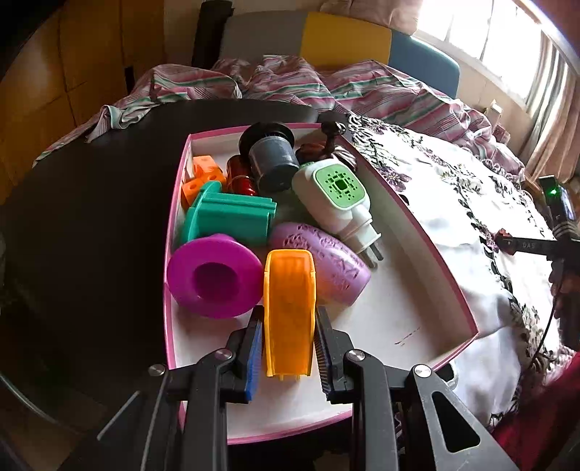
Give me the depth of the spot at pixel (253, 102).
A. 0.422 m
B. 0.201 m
A
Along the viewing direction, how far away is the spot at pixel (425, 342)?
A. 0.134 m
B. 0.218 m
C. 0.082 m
A
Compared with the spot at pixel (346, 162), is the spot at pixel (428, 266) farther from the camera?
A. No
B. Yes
A
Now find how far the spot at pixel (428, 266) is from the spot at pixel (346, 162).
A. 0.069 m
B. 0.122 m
B
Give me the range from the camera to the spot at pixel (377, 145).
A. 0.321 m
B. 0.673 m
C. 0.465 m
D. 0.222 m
A
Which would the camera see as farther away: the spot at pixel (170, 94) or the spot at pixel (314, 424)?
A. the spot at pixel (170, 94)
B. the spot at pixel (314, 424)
A
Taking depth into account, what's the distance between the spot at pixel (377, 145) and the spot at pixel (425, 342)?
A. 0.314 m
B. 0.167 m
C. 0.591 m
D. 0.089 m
A
